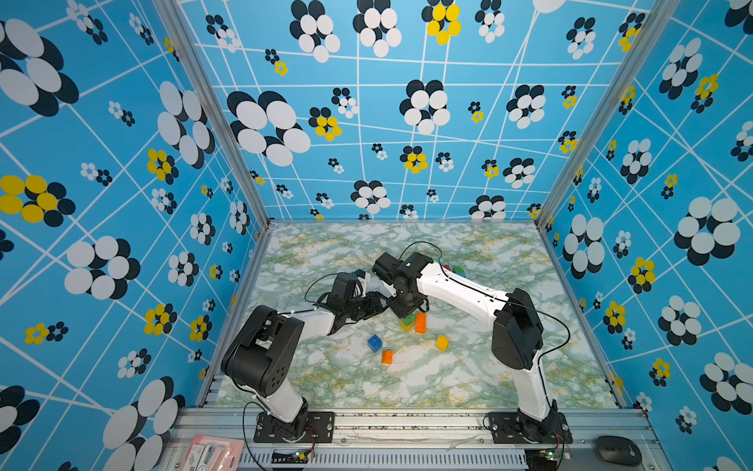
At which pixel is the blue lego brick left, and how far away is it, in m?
(374, 343), 0.860 m
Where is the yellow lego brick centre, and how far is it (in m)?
(442, 342), 0.884 m
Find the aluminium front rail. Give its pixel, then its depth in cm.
(446, 439), 73.9 cm
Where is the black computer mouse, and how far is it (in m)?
(615, 449), 0.701 m
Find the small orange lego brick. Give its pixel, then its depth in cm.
(388, 356), 84.9 cm
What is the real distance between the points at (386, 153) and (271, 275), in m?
0.608
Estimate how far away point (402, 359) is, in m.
0.862
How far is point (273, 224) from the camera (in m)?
1.243
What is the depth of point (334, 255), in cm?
112.2
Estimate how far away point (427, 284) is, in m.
0.603
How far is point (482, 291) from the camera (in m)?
0.549
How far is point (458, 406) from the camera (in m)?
0.788
